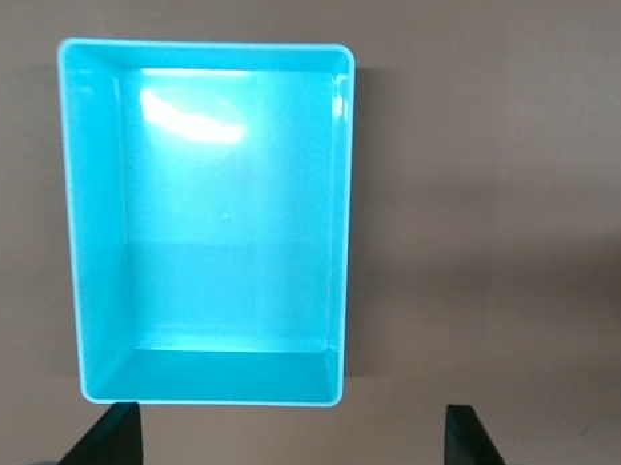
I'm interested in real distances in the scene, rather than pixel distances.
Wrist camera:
How far apart, point to point, are pixel (x=127, y=387) and pixel (x=287, y=324)?
approx. 6.8 in

Measure how far pixel (x=515, y=409) and pixel (x=59, y=424) are from each other.
approx. 20.7 in

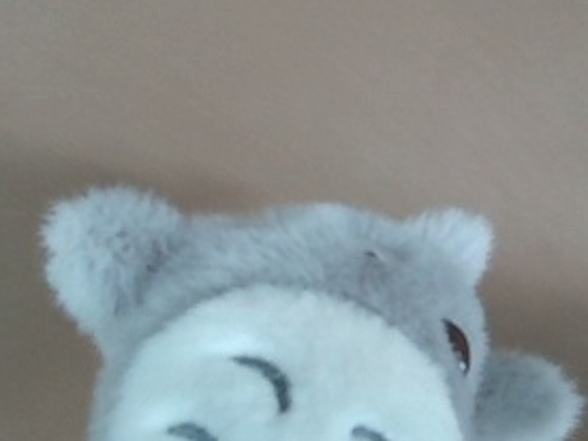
How far apart, point to point, are pixel (x=144, y=37) and pixel (x=424, y=313)?
approx. 6.4 in

Measure how far pixel (x=1, y=78) and pixel (x=289, y=382) are from each other.
approx. 7.4 in

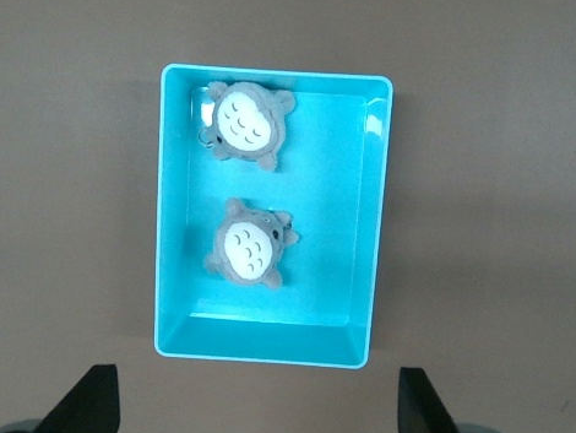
How far apart, point to point, are pixel (x=238, y=134) and pixel (x=215, y=204)?
approx. 4.6 in

Measure how far pixel (x=557, y=9) and pixel (x=543, y=346) are from each other.
approx. 17.1 in

